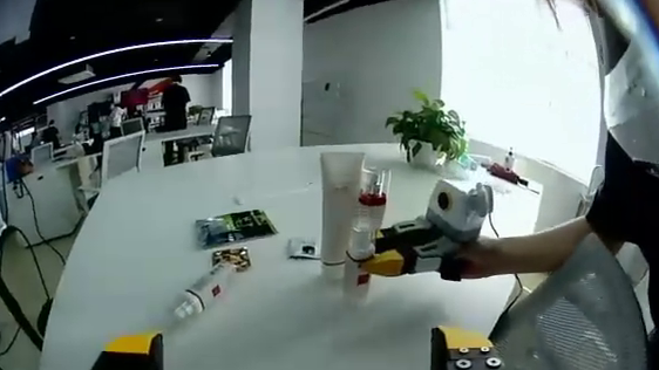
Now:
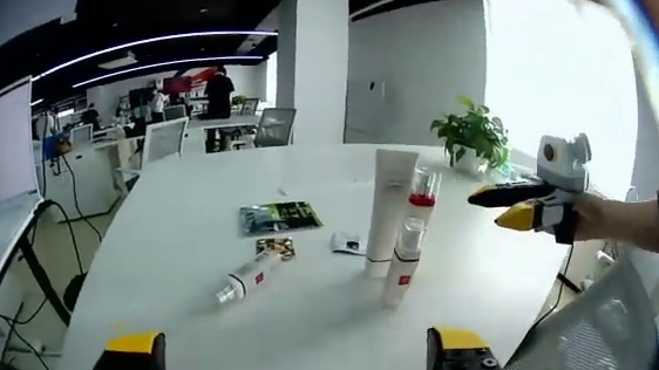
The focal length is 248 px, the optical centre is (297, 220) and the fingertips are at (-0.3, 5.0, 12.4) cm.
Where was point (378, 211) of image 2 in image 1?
[327, 214]
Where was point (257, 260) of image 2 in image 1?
[212, 273]
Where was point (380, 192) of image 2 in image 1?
[328, 195]
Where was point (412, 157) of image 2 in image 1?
[358, 158]
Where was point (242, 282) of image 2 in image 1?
[199, 296]
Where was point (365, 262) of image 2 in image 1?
[321, 266]
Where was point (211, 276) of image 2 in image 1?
[170, 292]
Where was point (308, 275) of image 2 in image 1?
[266, 284]
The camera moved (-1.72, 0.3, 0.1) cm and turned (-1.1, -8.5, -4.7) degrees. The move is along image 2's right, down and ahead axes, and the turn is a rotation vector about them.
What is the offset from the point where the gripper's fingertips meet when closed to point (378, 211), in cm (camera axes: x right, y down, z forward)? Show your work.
Same point in image 1: (327, 214)
Lens distortion: too large to triangulate
Depth ≈ 30.2 cm
Right of the camera ≈ 10.2 cm
Down from the camera ≈ -1.1 cm
Offset = (right, down, depth) - fingertips = (10.2, -1.1, 30.2) - (-0.3, 5.0, 12.4) = (10.5, -6.1, 17.8) cm
Between the fingers? no
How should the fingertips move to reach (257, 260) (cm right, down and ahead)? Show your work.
Same point in image 1: (212, 273)
Lens distortion: small
Corrected for the turn = (212, 273) rotated by (1.1, 8.5, 4.7) degrees = (248, 261)
Disparity in x = 248 - 257 = -9 px, too small to triangulate
Depth ≈ 34.1 cm
Right of the camera ≈ -5.7 cm
Down from the camera ≈ 5.7 cm
Offset = (right, down, depth) - fingertips = (-5.7, 5.7, 34.1) - (-0.3, 5.0, 12.4) = (-5.4, 0.7, 21.7) cm
Between the fingers? no
